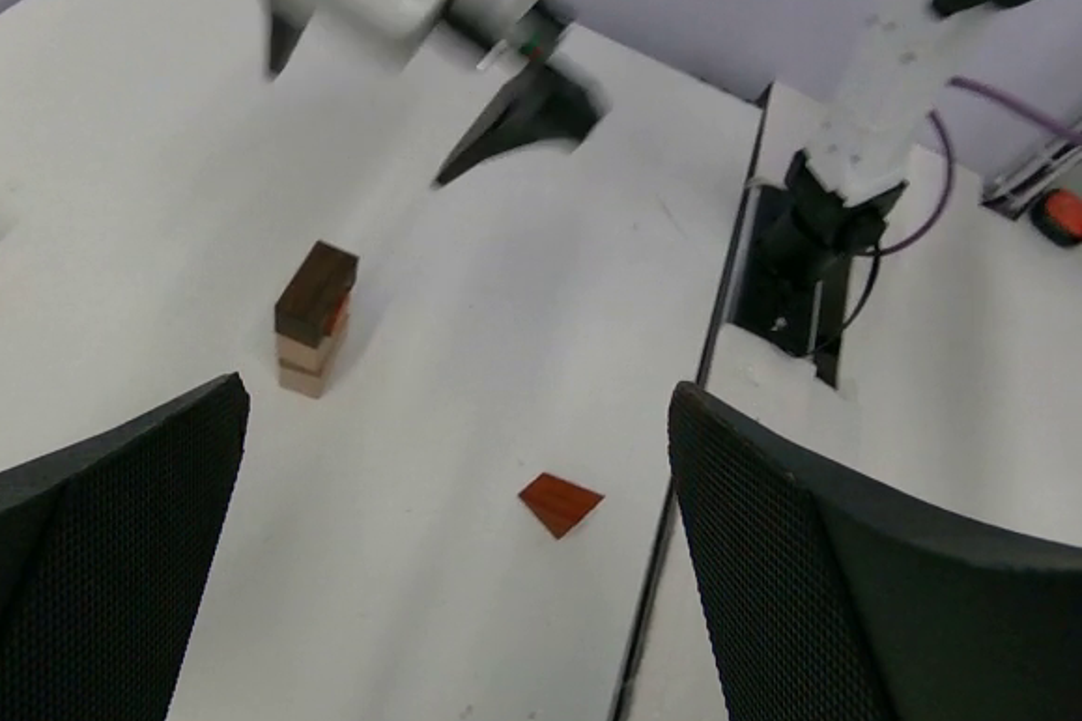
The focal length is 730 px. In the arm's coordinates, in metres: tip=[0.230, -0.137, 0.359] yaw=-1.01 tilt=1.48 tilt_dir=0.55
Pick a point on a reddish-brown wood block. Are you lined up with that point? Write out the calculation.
Reddish-brown wood block: at (561, 505)
Where the gripper would land if lowered straight down: (358, 661)
Offset right in the picture ≈ 0.132 m
Offset up in the picture ≈ 0.108 m
Picture right, in the arm's axes = (cos(yaw), sin(yaw)) = (cos(-1.01), sin(-1.01)) = (0.532, -0.847)
Picture up, in the arm's axes = (-sin(yaw), cos(yaw)) = (0.847, 0.532)
Move = offset right × picture right + offset up × picture up = 0.132 × (0.532, -0.847) + 0.108 × (0.847, 0.532) = (0.162, -0.054) m
Goal = tip + move = (0.230, -0.137) + (0.162, -0.054) = (0.392, -0.191) m
Distance to move = √(0.162² + (-0.054)²) = 0.171 m
Lined up (within 0.02 m)? 0.171 ≥ 0.02, so no
